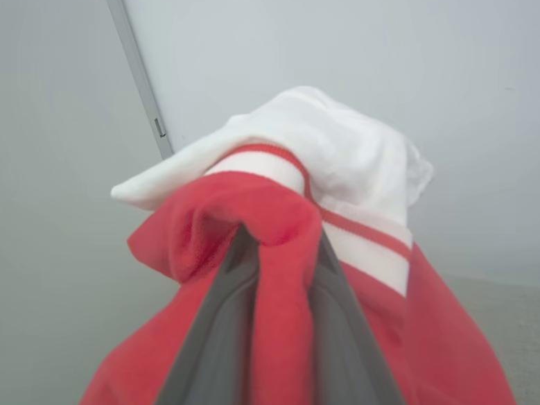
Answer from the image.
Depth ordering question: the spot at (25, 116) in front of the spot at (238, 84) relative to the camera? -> yes
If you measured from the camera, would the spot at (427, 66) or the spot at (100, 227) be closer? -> the spot at (427, 66)
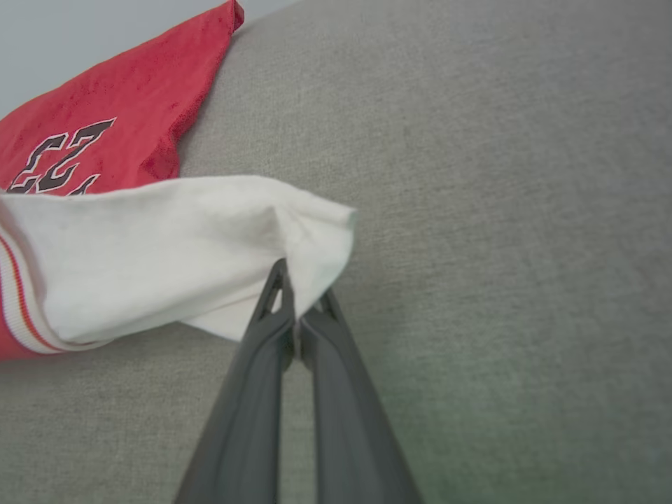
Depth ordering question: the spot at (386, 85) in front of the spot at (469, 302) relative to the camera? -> no
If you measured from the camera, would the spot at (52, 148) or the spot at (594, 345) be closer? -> the spot at (594, 345)
